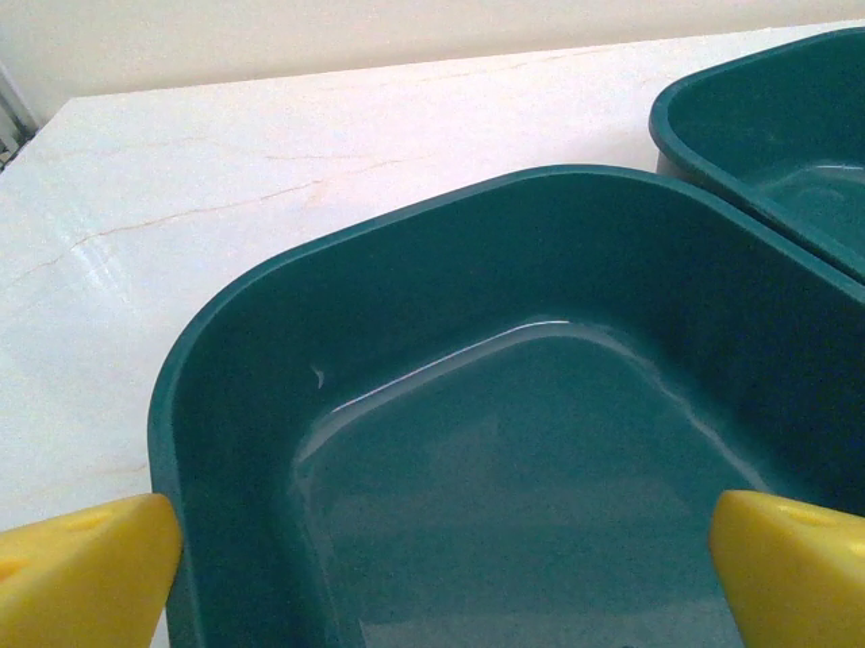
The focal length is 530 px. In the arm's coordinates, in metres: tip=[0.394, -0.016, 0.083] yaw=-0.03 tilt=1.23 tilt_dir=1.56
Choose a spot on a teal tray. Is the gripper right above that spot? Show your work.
Teal tray: at (406, 257)
Spot straight below the gripper: (455, 626)
Error right in the picture ≈ -0.011 m
Error up in the picture ≈ 0.091 m
Picture right, in the arm's axes = (cos(yaw), sin(yaw)) = (cos(-0.03), sin(-0.03)) = (1.000, -0.030)
Picture up, in the arm's axes = (-sin(yaw), cos(yaw)) = (0.030, 1.000)
Move = error right × picture right + error up × picture up = -0.011 × (1.000, -0.030) + 0.091 × (0.030, 1.000) = (-0.008, 0.091) m
Goal = tip + move = (0.394, -0.016) + (-0.008, 0.091) = (0.386, 0.075) m
Distance to move = √((-0.008)² + 0.091²) = 0.091 m
Lined up (within 0.02 m)? 0.091 ≥ 0.02, so no
